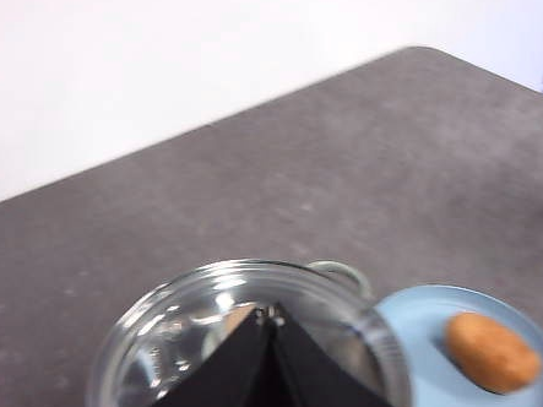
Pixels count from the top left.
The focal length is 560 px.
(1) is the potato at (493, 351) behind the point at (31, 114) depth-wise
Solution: no
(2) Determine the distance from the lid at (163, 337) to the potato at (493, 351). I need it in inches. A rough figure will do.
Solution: The distance is about 12 inches.
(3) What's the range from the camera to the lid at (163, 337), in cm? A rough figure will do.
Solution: It's roughly 47 centimeters from the lens.
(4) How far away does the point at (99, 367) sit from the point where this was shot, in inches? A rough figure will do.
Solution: Its depth is about 17 inches.
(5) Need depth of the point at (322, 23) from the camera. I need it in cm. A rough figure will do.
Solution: The depth is 103 centimeters.
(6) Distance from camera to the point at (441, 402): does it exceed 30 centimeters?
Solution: yes
